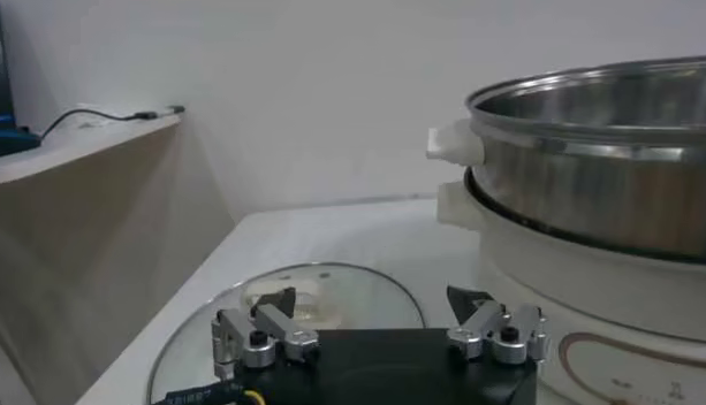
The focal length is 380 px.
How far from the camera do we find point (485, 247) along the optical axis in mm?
340

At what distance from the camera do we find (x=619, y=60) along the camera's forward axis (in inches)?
22.84

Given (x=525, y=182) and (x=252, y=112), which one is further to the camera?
(x=252, y=112)

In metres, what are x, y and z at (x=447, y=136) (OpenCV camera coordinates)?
(0.081, -0.057, 0.327)

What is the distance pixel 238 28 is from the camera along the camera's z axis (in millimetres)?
629

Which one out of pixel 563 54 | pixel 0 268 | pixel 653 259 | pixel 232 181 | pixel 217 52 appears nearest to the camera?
pixel 653 259

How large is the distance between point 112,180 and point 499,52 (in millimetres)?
769

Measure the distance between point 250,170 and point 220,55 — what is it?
0.688 feet

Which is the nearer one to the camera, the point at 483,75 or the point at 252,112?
the point at 483,75

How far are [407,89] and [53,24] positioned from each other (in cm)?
63.6

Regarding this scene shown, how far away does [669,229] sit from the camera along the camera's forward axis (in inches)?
7.84

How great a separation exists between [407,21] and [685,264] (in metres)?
0.515

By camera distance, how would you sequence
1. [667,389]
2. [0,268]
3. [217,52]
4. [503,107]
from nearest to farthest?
[667,389]
[503,107]
[217,52]
[0,268]

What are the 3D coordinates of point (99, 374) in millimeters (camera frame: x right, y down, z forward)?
(-692, 469, 1017)

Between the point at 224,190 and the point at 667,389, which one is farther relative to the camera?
the point at 224,190

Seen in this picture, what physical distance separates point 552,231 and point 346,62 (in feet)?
1.578

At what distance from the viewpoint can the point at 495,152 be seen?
275 millimetres

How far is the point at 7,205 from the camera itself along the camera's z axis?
824mm

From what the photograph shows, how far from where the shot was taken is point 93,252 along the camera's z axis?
2.779 feet

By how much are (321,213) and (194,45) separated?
366mm

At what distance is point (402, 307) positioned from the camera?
1.393 feet

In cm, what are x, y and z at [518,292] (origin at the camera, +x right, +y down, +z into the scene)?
(13.1, 7.1, 29.8)

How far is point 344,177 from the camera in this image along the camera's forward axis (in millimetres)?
712
